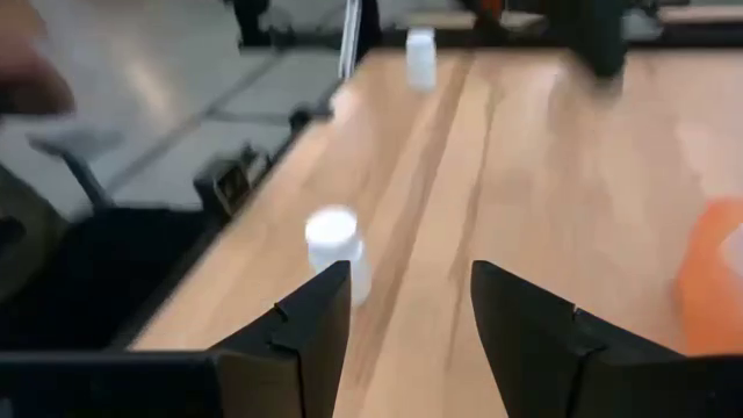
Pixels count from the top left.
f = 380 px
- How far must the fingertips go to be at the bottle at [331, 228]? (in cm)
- Roughly 14.5 centimetres
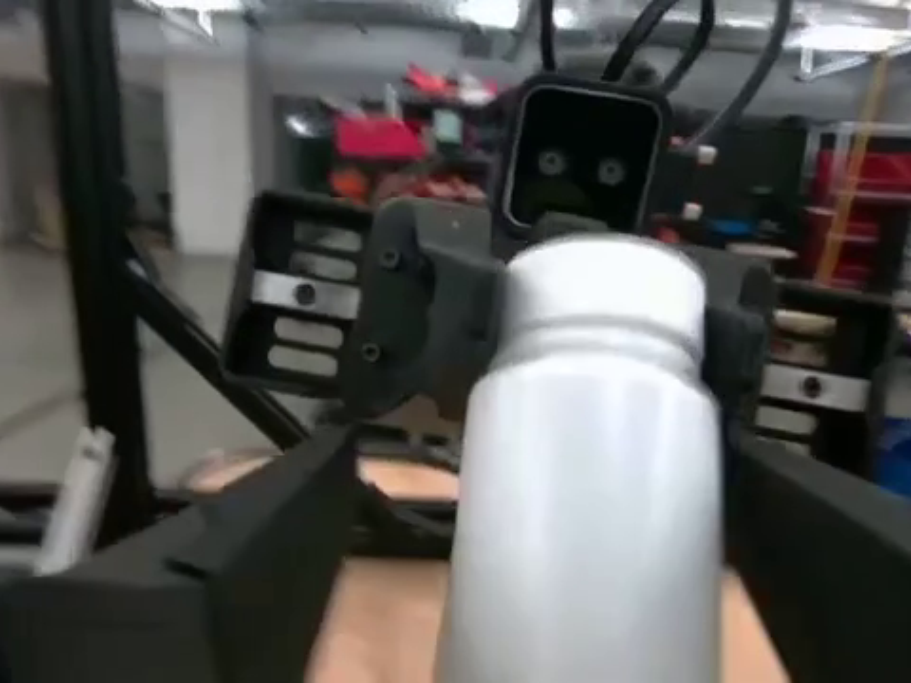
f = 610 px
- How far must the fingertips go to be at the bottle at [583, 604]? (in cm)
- Roughly 3.5 centimetres
